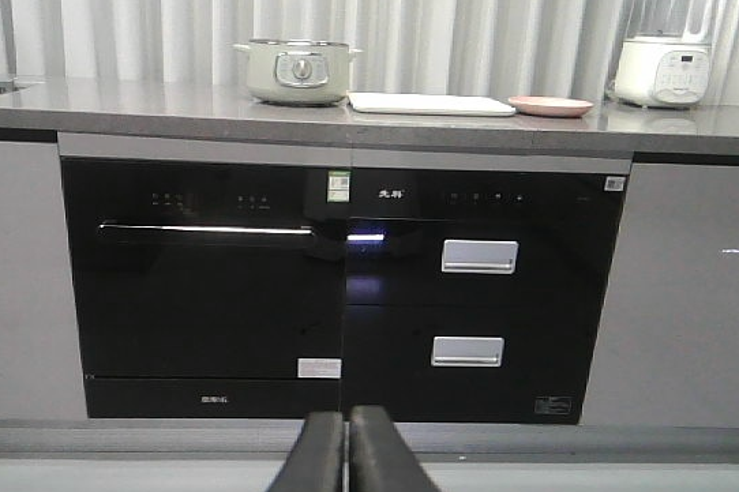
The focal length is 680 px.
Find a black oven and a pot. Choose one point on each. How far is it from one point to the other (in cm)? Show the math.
Black oven: at (199, 301), depth ~ 146.9 cm
Pot: at (299, 70), depth ~ 157.4 cm
Offset in the image plane ~ 57.4 cm
Depth offset = 157.4 - 146.9 = 10.5 cm
Total distance = sqrt(offset in the image plane**2 + depth offset**2) = sqrt(57.4**2 + 10.5**2) = 58.4 cm
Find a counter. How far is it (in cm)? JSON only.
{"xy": [3, 116], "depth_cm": 130.9}
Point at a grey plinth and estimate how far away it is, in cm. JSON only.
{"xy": [57, 436], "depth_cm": 159.1}
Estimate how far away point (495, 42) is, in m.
1.98
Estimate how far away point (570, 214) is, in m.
1.47
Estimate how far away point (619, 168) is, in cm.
143.1
